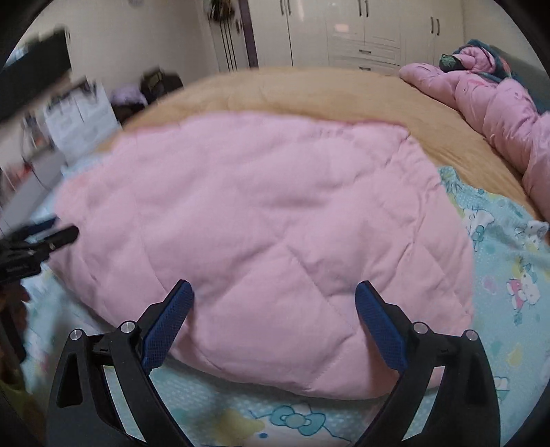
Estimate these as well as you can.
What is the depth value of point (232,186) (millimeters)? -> 150 millimeters
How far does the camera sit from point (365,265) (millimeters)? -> 116 millimeters
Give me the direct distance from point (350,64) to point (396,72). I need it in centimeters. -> 52.4 centimeters
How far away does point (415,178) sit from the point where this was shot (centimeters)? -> 16.5 centimeters
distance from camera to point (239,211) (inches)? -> 5.4 inches
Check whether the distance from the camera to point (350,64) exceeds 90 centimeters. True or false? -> True
